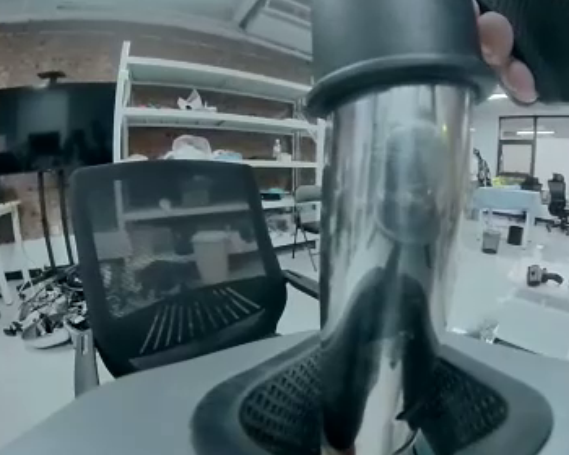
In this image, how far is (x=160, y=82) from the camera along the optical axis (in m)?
2.517

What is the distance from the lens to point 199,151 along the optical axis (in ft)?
8.126

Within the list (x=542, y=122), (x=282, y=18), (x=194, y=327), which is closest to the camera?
(x=194, y=327)

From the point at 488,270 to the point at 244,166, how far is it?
274.4 cm

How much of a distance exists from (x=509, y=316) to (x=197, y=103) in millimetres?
3195

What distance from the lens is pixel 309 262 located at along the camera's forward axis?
2690 mm

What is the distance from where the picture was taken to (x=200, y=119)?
7.970 feet

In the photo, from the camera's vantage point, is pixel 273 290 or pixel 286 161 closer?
pixel 273 290

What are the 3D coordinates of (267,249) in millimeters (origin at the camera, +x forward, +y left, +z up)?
(752, 51, -64)

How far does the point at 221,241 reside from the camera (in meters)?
0.712

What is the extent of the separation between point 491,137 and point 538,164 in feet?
4.879

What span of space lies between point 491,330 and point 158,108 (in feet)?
12.218

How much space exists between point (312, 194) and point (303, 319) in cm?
144.5

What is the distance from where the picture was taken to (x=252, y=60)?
2993mm

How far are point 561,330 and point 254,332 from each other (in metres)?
1.540

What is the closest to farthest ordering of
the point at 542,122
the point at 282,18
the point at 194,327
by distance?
the point at 194,327, the point at 282,18, the point at 542,122

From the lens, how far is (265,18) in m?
2.395

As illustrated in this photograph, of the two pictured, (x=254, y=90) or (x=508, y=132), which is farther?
(x=508, y=132)

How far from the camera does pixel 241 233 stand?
0.737m

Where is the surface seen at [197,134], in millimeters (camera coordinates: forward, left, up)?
(2893, 1059, 1067)

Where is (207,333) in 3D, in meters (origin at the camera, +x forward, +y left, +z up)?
(0.668, 0.216, -0.282)

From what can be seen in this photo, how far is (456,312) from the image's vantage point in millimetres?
1504

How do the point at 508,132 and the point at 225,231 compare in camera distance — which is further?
the point at 508,132
